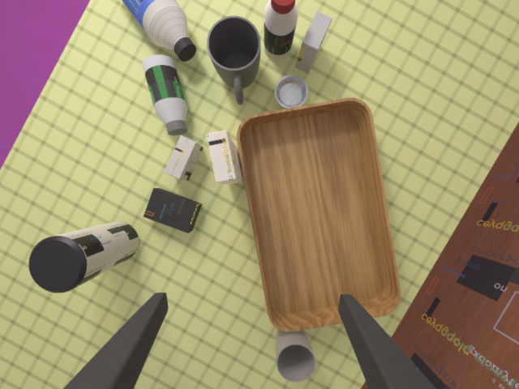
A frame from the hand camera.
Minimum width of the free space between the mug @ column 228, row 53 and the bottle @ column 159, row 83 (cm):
5.8 cm
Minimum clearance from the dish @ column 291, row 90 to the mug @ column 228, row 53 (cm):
3.4 cm
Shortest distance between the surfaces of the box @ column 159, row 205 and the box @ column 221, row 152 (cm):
5.3 cm
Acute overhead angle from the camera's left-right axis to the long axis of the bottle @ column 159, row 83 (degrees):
75 deg
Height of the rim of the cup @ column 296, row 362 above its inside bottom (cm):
6.0 cm
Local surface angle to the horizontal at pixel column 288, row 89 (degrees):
0 deg
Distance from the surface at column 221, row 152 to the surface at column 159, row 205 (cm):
15.4 cm
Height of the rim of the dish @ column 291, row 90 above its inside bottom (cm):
0.9 cm
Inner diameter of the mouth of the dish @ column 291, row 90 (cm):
4.7 cm
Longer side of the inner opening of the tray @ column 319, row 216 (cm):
31.3 cm
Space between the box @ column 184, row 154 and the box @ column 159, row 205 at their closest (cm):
2.8 cm
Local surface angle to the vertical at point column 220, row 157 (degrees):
90 deg
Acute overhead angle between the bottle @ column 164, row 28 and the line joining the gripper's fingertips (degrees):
52 deg
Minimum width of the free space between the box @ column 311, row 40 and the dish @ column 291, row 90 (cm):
1.6 cm
